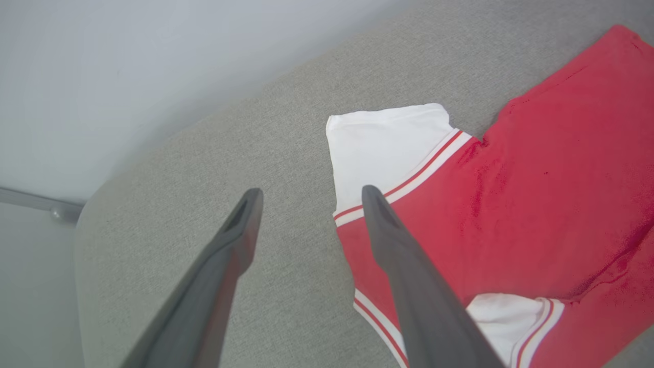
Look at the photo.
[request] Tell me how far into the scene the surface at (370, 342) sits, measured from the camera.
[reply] 0.232 m.
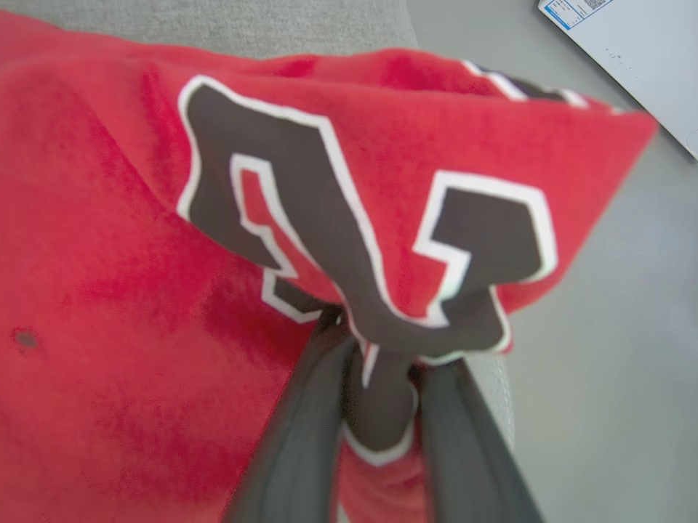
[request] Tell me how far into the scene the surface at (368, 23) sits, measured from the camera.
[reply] 0.162 m.
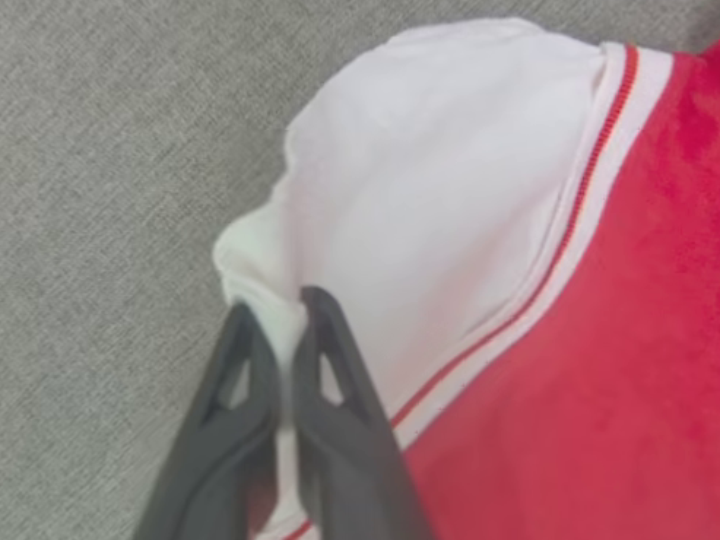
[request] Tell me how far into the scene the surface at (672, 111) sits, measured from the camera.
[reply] 0.191 m.
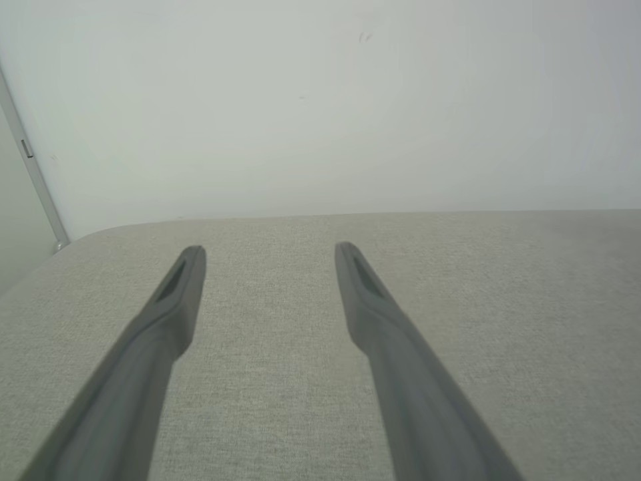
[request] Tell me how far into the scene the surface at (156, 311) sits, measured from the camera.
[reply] 0.075 m.
